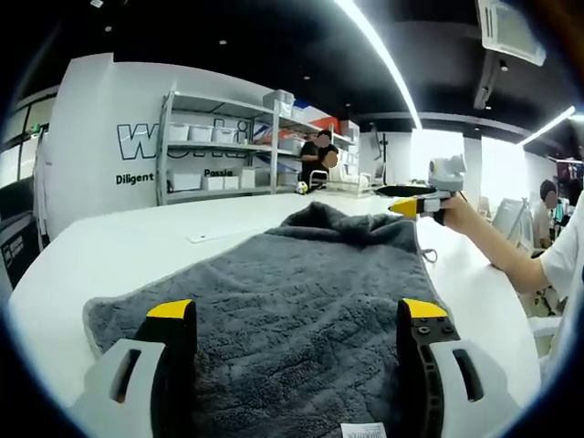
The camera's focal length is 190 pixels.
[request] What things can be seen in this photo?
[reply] A grey cloth, a white table, a metal shelf rack with bins, gripper jaws with yellow tips, people and ceiling lights.
[request] How far away from the viewer does the dark grey towel @ (292,291) sit (meters)? Roughly is fine. Return JSON.
[reply] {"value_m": 0.2}
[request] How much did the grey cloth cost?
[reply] Can't tell from the photo.
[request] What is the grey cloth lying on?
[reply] The grey cloth is lying on the white table.
